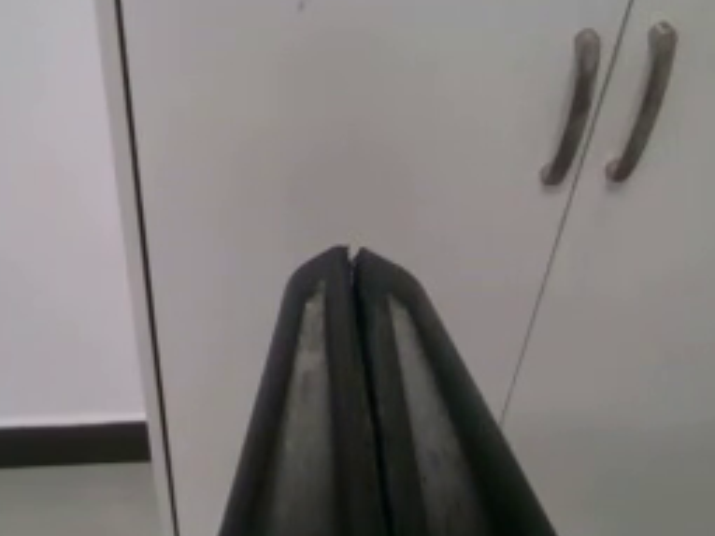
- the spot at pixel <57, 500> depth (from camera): 1036 millimetres
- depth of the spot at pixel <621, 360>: 660 millimetres
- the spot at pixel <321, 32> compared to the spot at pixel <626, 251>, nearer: the spot at pixel <321, 32>
